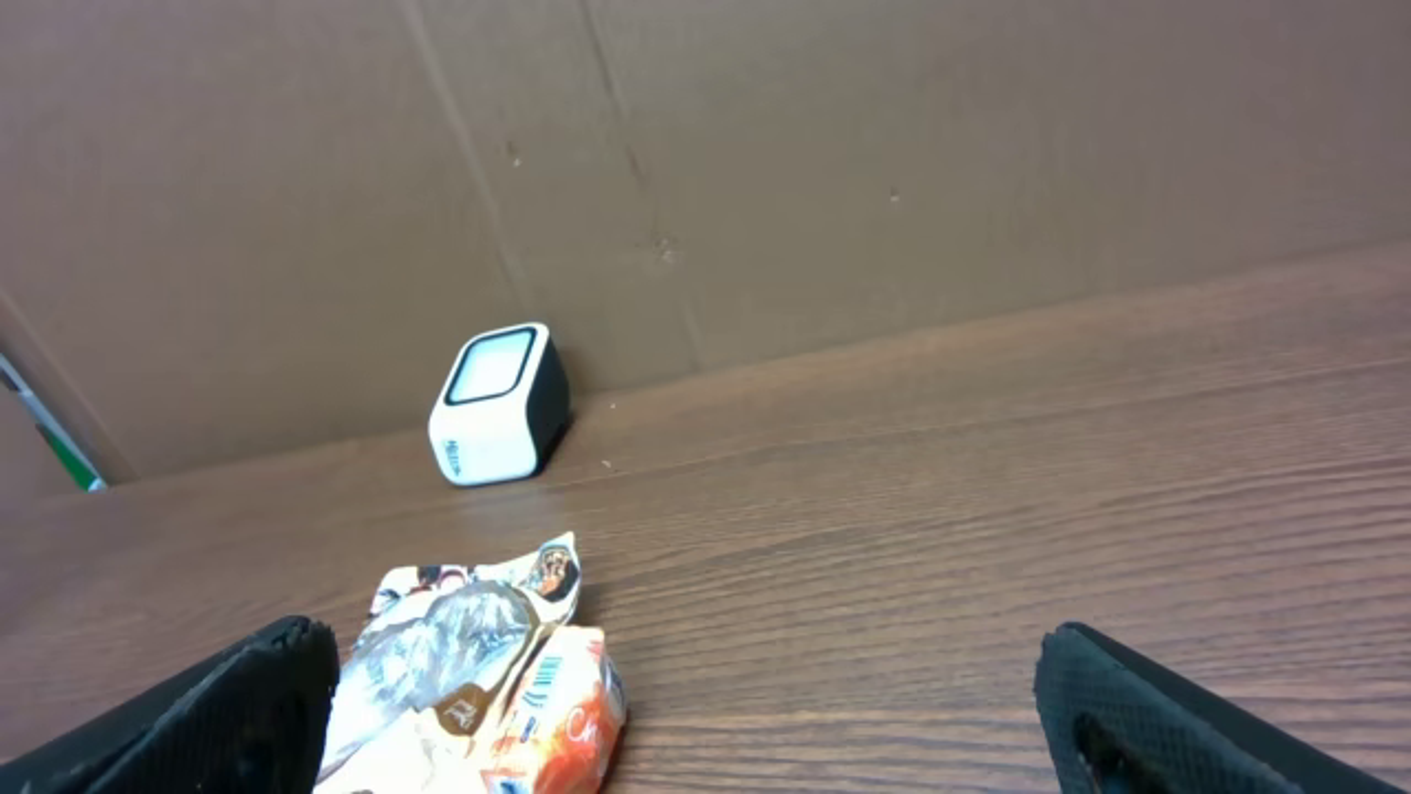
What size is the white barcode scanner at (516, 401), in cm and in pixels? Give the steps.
Actual size ≈ 11.7 cm
Edges: (430, 419), (568, 391)
Apparent size = sqrt((568 - 430)^2 + (419 - 391)^2) = 141 px
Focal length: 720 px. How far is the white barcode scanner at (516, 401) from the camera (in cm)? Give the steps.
Distance = focal length * actual size / apparent size = 720 * 11.7 / 141 = 59.7 cm
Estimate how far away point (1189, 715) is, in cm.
6.9
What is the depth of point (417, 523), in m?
0.559
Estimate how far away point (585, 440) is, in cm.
60.9
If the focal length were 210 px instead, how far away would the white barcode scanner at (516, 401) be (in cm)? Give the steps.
Distance = focal length * actual size / apparent size = 210 * 11.7 / 141 = 17.4 cm
